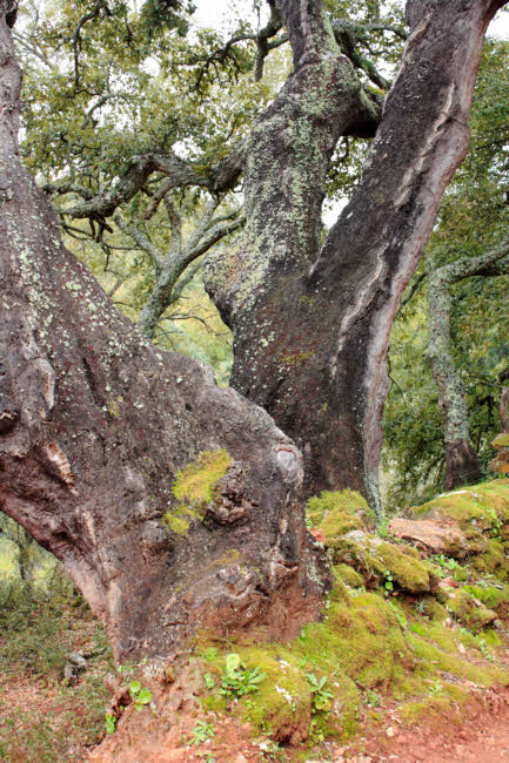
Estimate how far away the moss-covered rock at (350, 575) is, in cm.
346.3
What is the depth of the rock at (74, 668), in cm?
404.3
